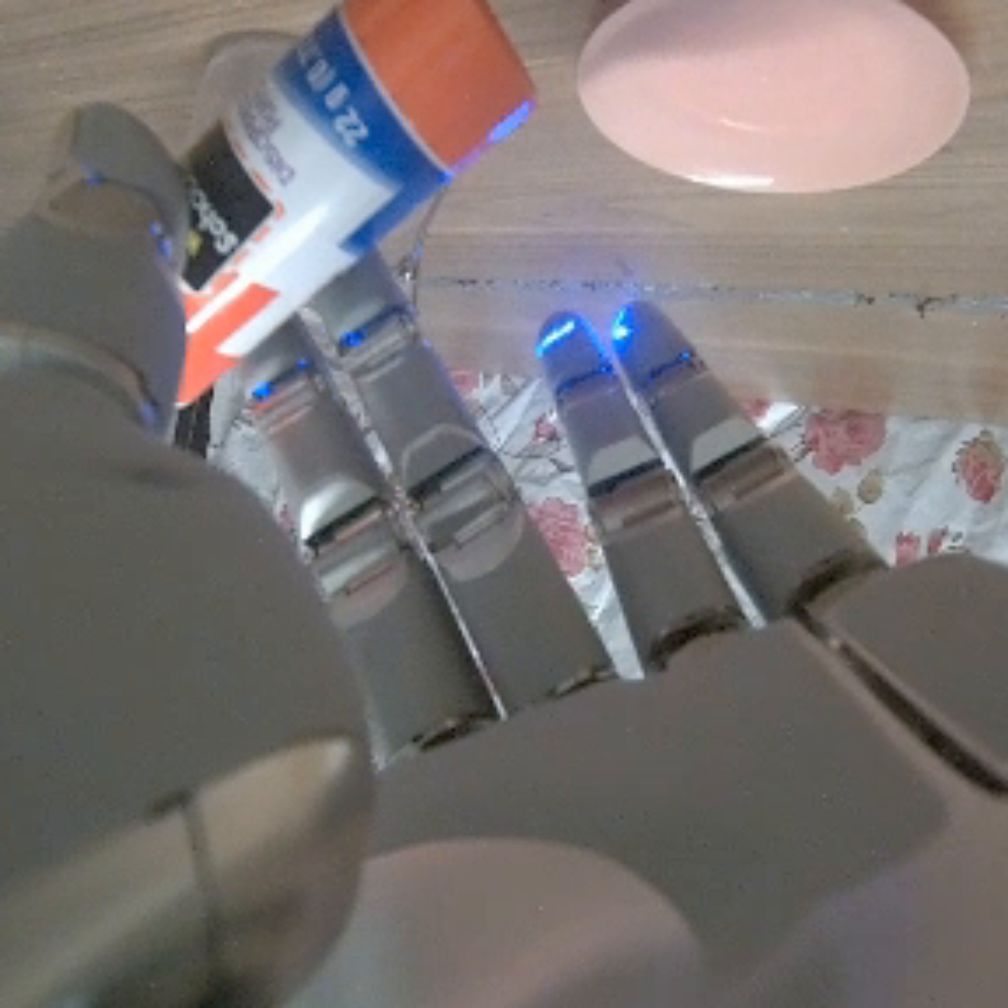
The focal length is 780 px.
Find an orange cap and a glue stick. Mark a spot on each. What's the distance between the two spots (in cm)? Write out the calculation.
Orange cap: pixel (418, 15), depth ~ 11.0 cm
Glue stick: pixel (386, 99), depth ~ 11.2 cm
Difference in the image plane ~ 1.1 cm
Depth difference = 11.2 - 11.0 = 0.2 cm
Total distance = sqrt(difference in the image plane**2 + depth difference**2) = sqrt(1.1**2 + 0.2**2) = 1.1 cm
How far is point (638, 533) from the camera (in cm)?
12.0
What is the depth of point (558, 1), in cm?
19.7
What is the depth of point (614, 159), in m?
0.27
